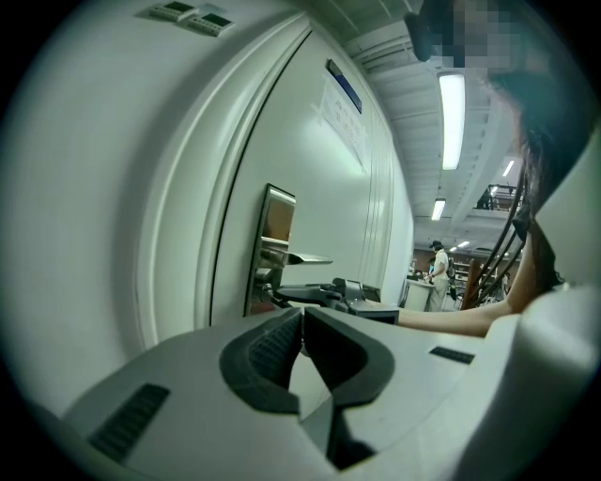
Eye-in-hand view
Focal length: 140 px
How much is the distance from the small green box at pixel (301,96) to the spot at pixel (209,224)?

no small green box in view

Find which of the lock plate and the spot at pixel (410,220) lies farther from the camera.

the spot at pixel (410,220)

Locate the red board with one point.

can't see any red board

